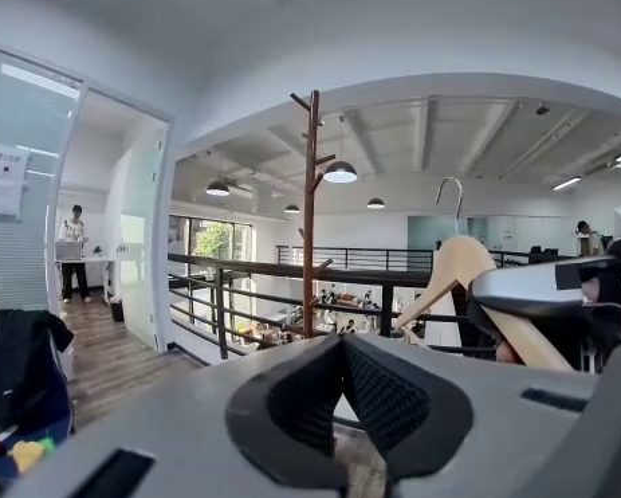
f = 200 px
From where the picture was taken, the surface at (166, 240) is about 1.853 m away.
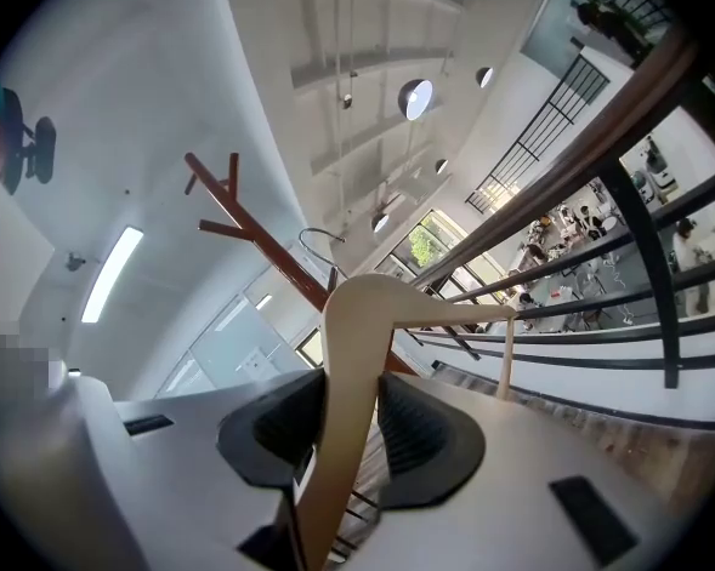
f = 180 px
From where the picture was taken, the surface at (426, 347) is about 2.009 m away.
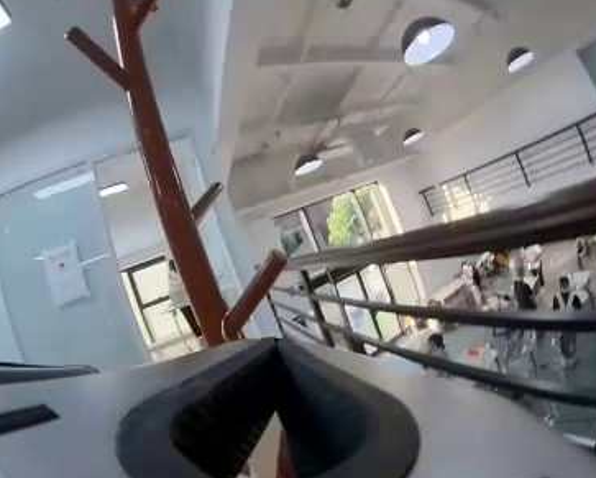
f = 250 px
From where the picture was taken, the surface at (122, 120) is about 1.769 m away.
